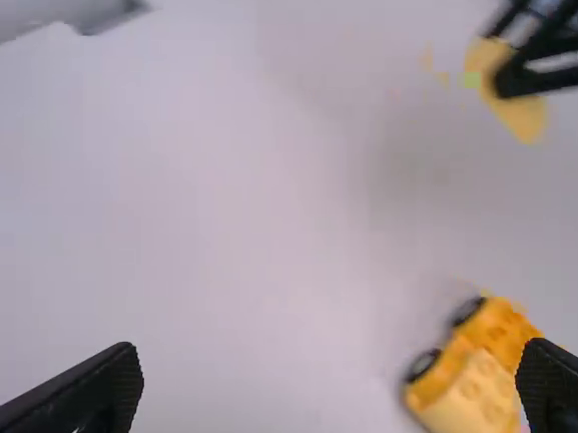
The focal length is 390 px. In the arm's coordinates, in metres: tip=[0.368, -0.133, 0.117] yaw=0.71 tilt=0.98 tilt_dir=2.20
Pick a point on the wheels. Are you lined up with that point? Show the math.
Wheels: pixel (424, 366)
Going straight down, the gripper lands at: (300, 408)
Offset right in the picture ≈ 0.073 m
Offset up in the picture ≈ 0.022 m
Picture right, in the arm's axes = (cos(yaw), sin(yaw)) = (cos(0.71), sin(0.71)) = (0.758, 0.652)
Picture up, in the arm's axes = (-sin(yaw), cos(yaw)) = (-0.652, 0.758)
Move = offset right × picture right + offset up × picture up = 0.073 × (0.758, 0.652) + 0.022 × (-0.652, 0.758) = (0.041, 0.064) m
Target = tip + move = (0.368, -0.133) + (0.041, 0.064) = (0.409, -0.069) m
Length of the move = √(0.041² + 0.064²) = 0.076 m
Lined up (within 0.02 m)? 0.076 ≥ 0.02, so no
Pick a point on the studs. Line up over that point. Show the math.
Studs: pixel (490, 410)
Going straight down, the gripper lands at: (300, 408)
Offset right in the picture ≈ 0.098 m
Offset up in the picture ≈ -0.004 m
Picture right, in the arm's axes = (cos(yaw), sin(yaw)) = (cos(0.71), sin(0.71)) = (0.758, 0.652)
Picture up, in the arm's axes = (-sin(yaw), cos(yaw)) = (-0.652, 0.758)
Move = offset right × picture right + offset up × picture up = 0.098 × (0.758, 0.652) + (-0.004) × (-0.652, 0.758) = (0.077, 0.061) m
Target = tip + move = (0.368, -0.133) + (0.077, 0.061) = (0.445, -0.072) m
Length of the move = √(0.077² + 0.061²) = 0.098 m
Already lined up (within 0.02 m)? 0.098 ≥ 0.02, so no
